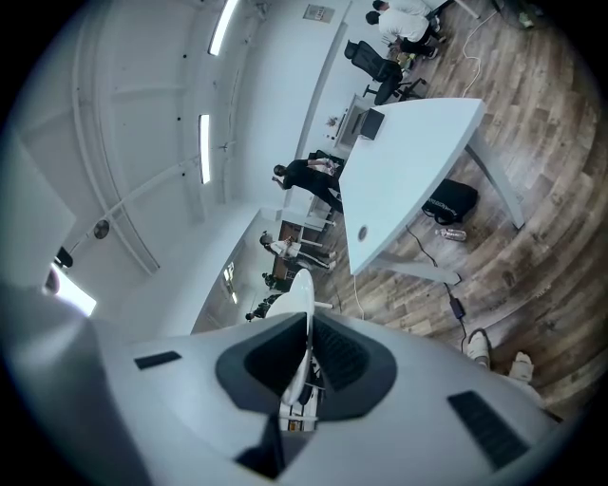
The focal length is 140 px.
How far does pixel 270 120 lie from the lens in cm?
265.8

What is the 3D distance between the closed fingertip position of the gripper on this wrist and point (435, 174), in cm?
38.0

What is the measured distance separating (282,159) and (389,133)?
3527 mm

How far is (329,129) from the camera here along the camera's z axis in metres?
2.713

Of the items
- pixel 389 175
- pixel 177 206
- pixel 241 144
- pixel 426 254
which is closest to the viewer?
pixel 389 175

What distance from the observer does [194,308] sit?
226.6 centimetres

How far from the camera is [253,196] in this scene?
4.286m

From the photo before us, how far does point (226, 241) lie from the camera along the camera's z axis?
3312 mm

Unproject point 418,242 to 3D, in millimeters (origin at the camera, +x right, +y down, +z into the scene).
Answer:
(931, -6, 1038)

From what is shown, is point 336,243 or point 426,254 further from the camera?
point 336,243

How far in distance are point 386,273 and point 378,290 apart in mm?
205

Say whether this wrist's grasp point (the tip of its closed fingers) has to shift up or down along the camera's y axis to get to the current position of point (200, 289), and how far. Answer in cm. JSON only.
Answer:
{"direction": "down", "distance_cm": 92.4}

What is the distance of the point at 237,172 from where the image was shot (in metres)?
3.696

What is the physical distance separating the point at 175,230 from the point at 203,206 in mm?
914

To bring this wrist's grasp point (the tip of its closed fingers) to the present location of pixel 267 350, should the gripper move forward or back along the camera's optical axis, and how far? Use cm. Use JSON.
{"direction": "back", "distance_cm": 4.1}

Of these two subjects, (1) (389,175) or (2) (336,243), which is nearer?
(1) (389,175)

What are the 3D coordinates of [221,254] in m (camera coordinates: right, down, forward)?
(-2.035, 0.275, 3.083)

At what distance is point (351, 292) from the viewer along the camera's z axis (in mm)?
1959

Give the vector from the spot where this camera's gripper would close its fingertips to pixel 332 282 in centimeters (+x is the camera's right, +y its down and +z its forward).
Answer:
(48.5, 73.1, 268.2)

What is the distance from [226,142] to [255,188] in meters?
1.531

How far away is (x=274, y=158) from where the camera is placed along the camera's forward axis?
3.383 m

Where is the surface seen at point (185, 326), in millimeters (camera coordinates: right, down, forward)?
(-2357, 1599, 2033)

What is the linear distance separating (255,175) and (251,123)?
1.382 meters

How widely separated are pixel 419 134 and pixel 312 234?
4844mm

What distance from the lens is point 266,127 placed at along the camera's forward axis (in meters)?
2.792

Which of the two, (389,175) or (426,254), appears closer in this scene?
(389,175)

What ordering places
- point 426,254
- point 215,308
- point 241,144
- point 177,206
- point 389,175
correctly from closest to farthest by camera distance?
1. point 389,175
2. point 426,254
3. point 177,206
4. point 241,144
5. point 215,308
